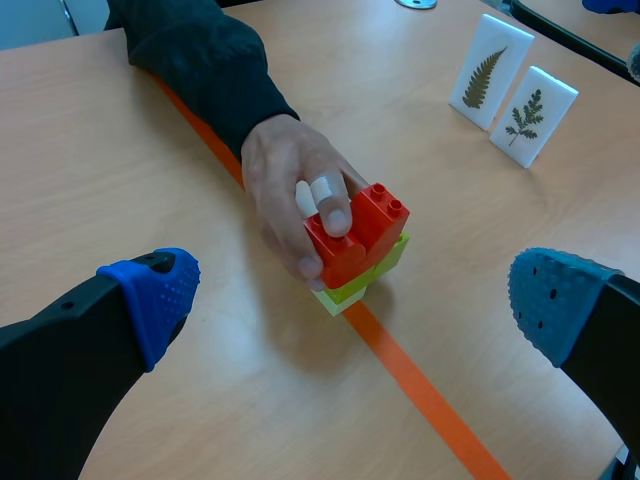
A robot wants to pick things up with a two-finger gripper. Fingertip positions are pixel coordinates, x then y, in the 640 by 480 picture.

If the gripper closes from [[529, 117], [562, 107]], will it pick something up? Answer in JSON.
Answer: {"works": true}

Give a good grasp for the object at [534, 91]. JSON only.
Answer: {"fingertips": [[507, 84], [570, 129]]}

